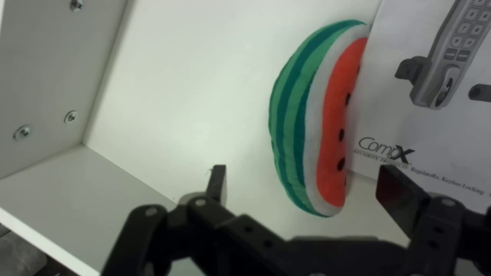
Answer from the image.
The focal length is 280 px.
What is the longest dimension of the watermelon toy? I'd put the watermelon toy at 0.119 m.
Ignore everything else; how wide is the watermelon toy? Around 0.046 m, I'd say.
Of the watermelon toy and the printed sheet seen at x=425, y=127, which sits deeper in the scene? It's the printed sheet.
